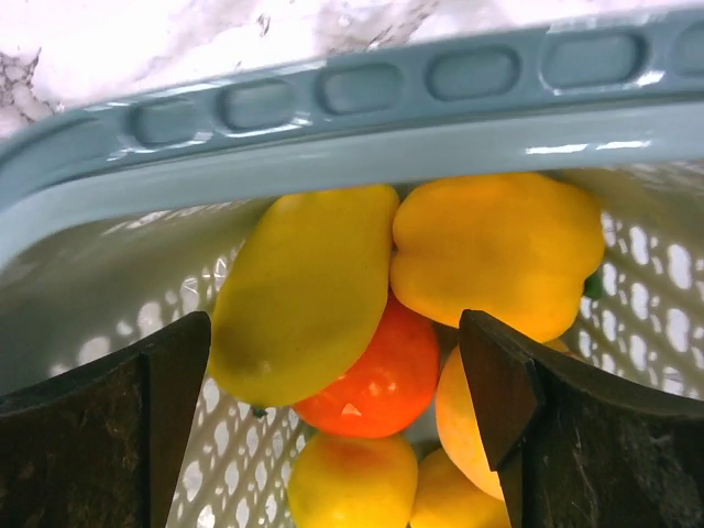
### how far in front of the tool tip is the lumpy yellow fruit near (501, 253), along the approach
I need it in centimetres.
2.3 cm

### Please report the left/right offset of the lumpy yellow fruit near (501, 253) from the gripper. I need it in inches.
2.4 in right

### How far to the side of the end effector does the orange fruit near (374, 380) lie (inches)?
0.6 in right

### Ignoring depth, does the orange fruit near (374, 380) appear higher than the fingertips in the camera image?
no

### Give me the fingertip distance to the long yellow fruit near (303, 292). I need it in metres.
0.015 m

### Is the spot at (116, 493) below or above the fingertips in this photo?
below

